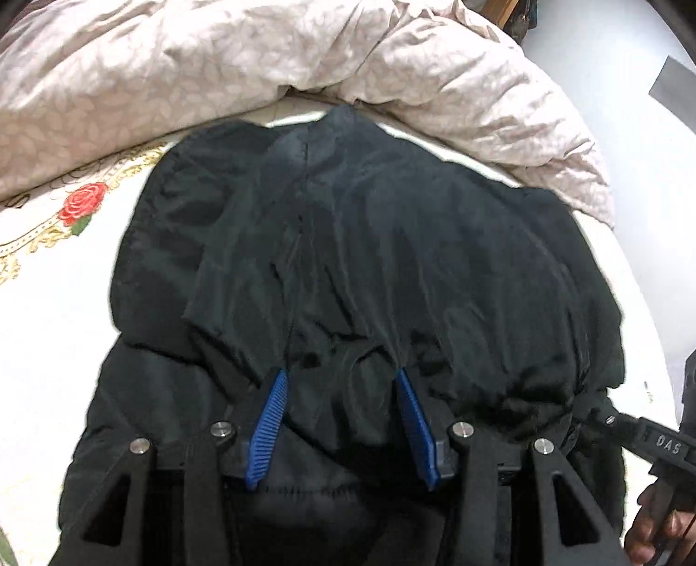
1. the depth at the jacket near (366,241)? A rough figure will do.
14 cm.
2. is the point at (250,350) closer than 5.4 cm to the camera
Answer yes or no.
No.
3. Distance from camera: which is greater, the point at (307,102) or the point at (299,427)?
The point at (307,102).
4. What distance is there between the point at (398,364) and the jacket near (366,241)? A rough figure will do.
6 cm.
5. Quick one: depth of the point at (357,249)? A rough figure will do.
14 cm.
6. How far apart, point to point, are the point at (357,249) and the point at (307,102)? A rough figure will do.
40 cm.
